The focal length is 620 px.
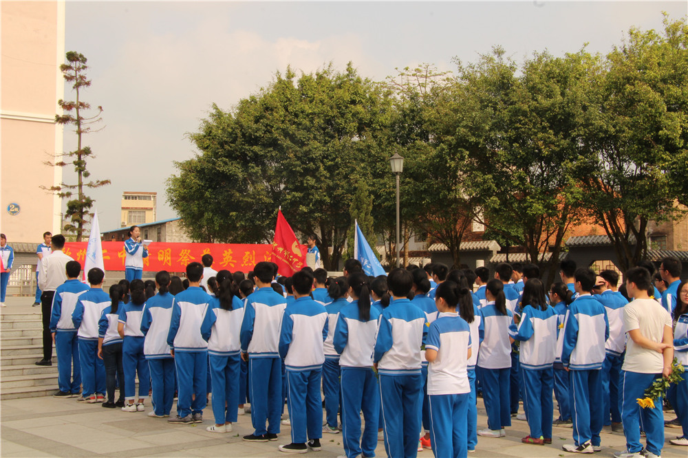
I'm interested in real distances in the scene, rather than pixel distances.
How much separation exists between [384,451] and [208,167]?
823 inches

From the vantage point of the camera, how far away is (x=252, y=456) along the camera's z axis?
5957 millimetres

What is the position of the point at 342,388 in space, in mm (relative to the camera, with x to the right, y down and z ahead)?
(-17, 1542, 6008)

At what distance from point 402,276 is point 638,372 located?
2.45 meters

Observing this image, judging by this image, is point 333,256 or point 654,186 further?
point 333,256

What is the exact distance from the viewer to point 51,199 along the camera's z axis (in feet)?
101

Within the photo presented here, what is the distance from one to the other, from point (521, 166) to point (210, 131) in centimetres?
1401

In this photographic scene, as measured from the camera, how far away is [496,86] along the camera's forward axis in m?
20.9

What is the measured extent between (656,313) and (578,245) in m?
25.0

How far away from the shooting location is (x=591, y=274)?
639 centimetres

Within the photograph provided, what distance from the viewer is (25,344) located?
10617mm

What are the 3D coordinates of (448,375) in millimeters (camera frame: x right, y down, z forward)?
(847, 1194, 5062)

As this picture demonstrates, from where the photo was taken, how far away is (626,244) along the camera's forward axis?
69.2 feet

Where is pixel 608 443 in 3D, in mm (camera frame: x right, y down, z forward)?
(2889, 2348, 6805)

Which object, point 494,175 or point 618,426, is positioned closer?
point 618,426

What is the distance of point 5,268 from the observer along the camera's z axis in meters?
13.8

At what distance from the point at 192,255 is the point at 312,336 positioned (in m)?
11.2

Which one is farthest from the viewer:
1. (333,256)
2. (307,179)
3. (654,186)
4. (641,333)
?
(333,256)

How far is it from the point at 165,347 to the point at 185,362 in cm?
48

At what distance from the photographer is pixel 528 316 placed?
666 centimetres

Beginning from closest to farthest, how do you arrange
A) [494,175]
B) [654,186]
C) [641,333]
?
[641,333] < [654,186] < [494,175]

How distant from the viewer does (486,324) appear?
23.2 feet

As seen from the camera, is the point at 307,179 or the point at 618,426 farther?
the point at 307,179
